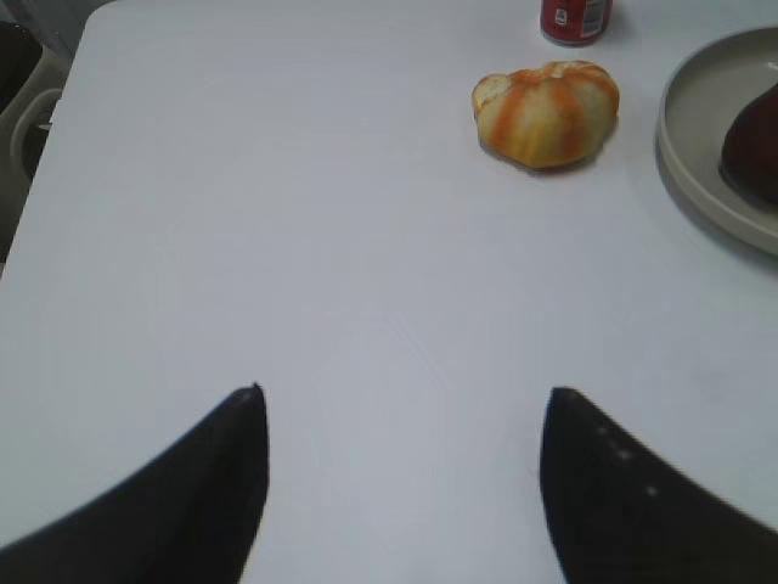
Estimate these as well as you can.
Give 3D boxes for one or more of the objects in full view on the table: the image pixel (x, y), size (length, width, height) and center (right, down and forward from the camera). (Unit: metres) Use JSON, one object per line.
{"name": "bread roll", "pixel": [556, 113], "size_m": [0.090, 0.086, 0.046], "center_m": [0.109, -0.126, 0.418]}

